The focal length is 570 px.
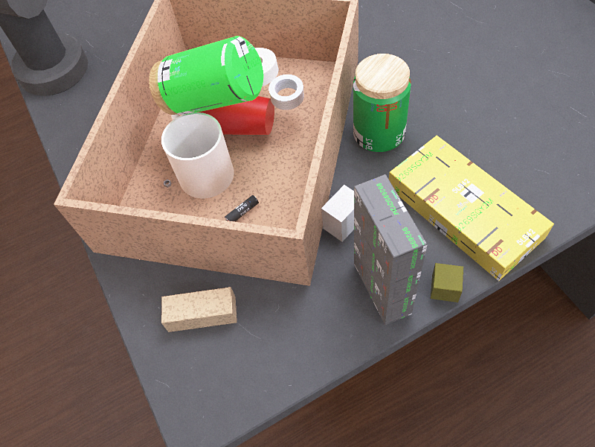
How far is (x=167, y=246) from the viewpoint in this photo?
27.86 inches

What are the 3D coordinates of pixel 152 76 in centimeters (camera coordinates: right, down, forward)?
(-18.5, -18.7, 72.9)

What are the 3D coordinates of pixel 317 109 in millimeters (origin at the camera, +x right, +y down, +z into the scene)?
(31, -172, 867)

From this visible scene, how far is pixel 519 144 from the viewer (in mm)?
805

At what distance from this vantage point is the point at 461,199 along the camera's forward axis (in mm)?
725

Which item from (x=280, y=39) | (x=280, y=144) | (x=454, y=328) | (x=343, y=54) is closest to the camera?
(x=343, y=54)

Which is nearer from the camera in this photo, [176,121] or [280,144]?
[176,121]

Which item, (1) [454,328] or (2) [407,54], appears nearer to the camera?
(2) [407,54]

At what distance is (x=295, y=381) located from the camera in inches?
26.06

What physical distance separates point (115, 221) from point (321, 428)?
828mm

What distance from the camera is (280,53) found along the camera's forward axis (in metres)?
0.924

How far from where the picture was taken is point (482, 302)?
1.426 m

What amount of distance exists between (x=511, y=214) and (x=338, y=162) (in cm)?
24.7

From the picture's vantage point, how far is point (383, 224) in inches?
21.83

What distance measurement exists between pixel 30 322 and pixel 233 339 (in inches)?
40.54

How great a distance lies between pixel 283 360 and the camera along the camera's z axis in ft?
2.217

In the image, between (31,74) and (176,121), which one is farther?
(31,74)

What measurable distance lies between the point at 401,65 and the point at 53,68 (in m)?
0.559

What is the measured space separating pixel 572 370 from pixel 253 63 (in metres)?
1.070

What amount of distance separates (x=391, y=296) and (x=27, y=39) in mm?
672

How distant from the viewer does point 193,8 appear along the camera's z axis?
2.892 feet

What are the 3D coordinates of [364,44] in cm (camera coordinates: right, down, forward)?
(11.0, -29.3, 93.5)

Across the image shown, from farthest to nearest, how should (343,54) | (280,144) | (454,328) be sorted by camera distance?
(454,328) > (280,144) > (343,54)
